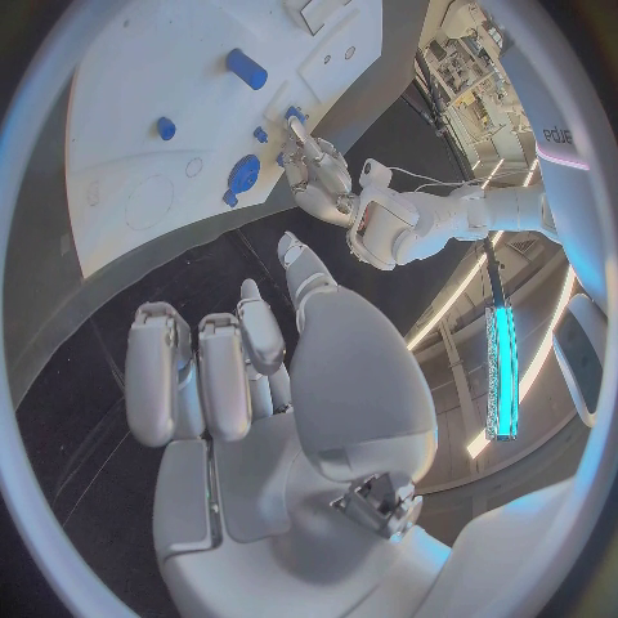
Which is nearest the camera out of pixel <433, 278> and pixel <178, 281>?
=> Pixel <178, 281>.
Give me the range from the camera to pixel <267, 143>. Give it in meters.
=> Roughly 0.240 m.
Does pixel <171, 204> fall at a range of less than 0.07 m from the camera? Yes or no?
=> No.
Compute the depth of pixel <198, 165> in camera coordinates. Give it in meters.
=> Roughly 0.167 m.
